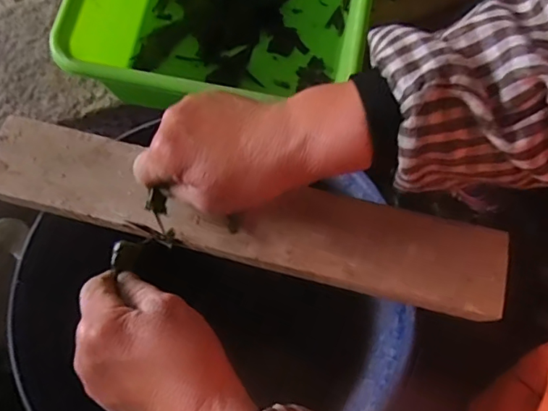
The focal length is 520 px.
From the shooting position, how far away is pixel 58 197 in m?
0.375

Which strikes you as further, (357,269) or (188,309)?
(357,269)

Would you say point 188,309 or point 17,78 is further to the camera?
point 17,78

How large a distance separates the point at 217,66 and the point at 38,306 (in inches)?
12.68

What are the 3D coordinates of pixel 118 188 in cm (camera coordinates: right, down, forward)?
(-11.0, -1.2, 37.2)

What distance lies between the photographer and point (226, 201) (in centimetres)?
30.2

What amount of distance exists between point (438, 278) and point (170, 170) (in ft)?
0.626

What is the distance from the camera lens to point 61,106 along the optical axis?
2.001ft

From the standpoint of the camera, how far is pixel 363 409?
0.421m

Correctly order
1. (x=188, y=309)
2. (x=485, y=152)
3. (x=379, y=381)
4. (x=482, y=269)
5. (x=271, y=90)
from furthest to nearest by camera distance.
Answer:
(x=271, y=90) → (x=379, y=381) → (x=482, y=269) → (x=188, y=309) → (x=485, y=152)

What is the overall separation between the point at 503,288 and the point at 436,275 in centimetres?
4.4

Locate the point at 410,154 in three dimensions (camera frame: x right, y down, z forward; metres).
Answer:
(0.070, -0.026, 0.264)

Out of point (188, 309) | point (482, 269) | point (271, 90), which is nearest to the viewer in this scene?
point (188, 309)

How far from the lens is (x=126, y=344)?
27.6 centimetres

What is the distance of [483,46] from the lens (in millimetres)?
260

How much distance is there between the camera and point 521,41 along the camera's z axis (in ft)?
0.805

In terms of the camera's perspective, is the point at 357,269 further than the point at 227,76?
No

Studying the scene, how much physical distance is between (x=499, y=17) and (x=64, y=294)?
0.457 m

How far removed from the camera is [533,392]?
1.380ft

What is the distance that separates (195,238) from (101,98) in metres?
0.323

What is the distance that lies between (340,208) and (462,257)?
8.9 cm

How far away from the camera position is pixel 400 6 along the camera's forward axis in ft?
2.126

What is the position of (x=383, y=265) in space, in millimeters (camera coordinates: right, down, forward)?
(75, 41, 354)
